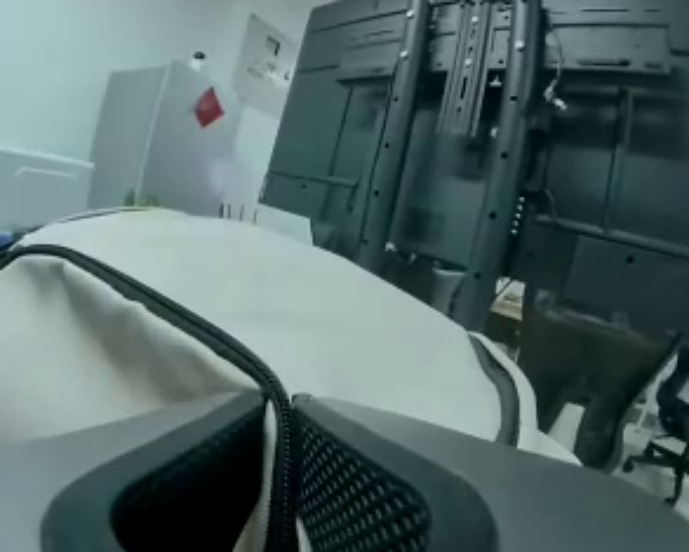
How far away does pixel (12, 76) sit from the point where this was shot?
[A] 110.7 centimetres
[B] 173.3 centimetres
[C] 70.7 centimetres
[A] 110.7 centimetres

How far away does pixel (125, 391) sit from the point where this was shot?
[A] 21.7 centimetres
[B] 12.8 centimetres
[B] 12.8 centimetres

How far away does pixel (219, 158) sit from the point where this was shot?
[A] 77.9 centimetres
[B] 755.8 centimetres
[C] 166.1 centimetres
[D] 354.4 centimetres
[C] 166.1 centimetres

